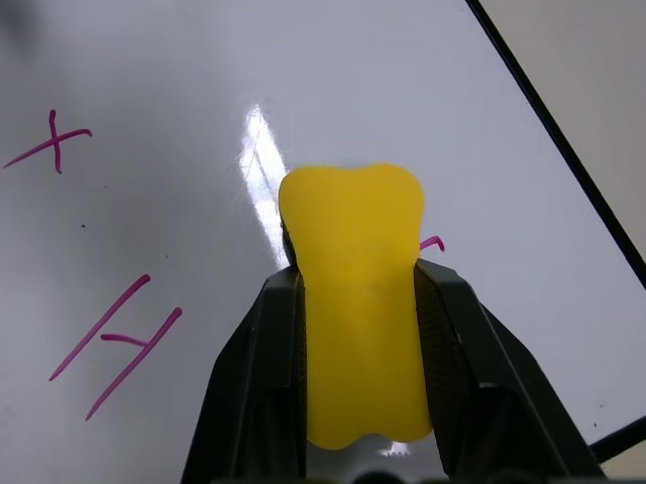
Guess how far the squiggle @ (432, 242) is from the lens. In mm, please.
about 119 mm

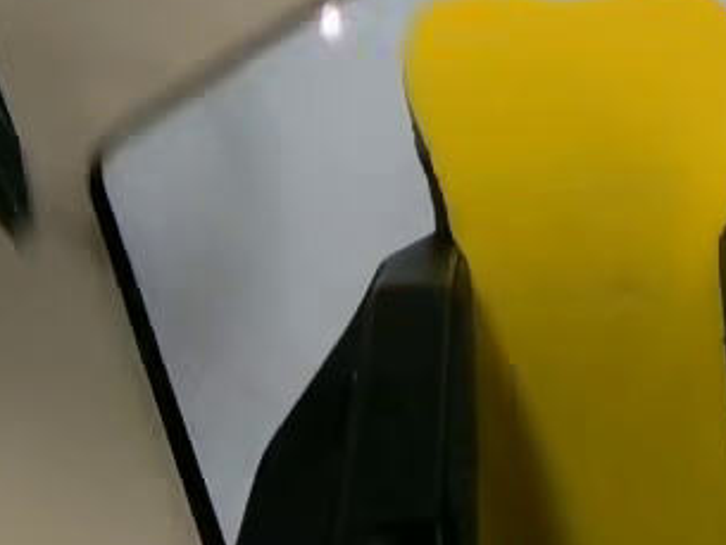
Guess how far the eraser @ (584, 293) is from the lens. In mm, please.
about 92 mm

